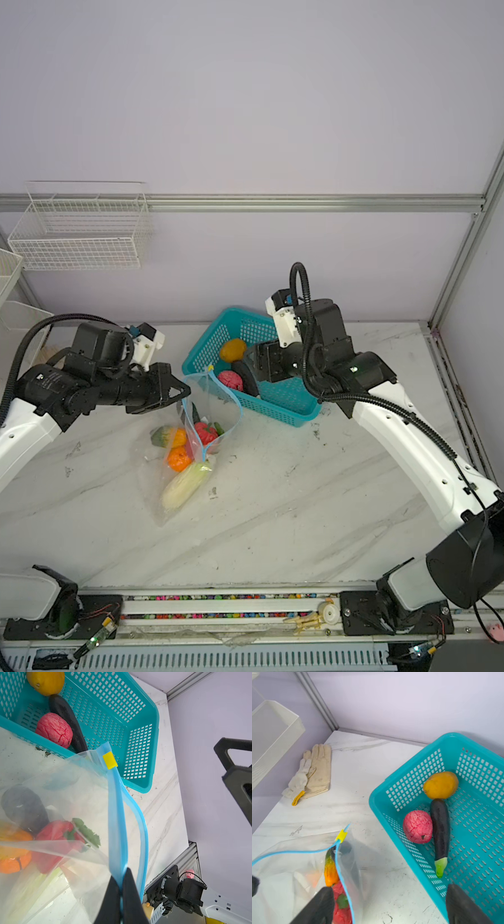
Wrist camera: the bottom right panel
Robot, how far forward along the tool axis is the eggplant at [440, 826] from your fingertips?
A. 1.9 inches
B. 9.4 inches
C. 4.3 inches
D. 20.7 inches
B
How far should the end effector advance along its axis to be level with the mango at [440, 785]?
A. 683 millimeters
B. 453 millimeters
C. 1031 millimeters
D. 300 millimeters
D
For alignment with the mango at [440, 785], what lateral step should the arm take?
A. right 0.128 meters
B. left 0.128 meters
A
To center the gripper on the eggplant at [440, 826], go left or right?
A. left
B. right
B
